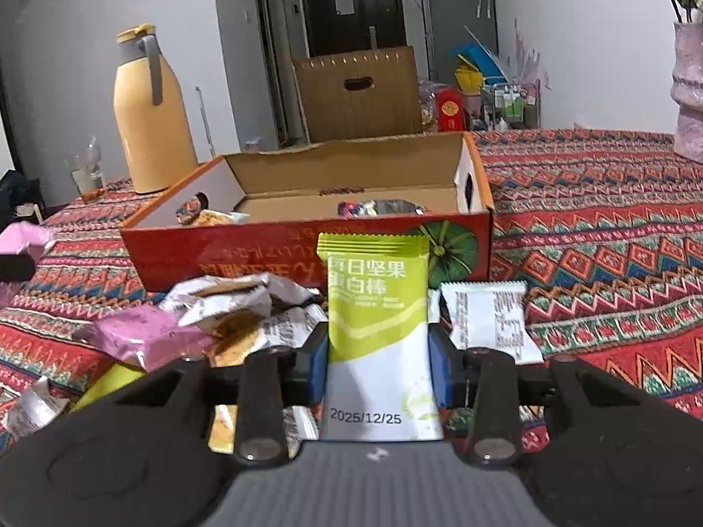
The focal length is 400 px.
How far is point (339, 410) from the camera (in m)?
0.110
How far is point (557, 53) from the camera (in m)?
1.521
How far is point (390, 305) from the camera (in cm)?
13.9
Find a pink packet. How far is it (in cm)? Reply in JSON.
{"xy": [147, 338], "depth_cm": 22.2}
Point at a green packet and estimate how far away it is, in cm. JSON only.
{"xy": [379, 396], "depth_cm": 11.4}
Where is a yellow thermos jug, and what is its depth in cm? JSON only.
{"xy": [147, 96], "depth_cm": 57.3}
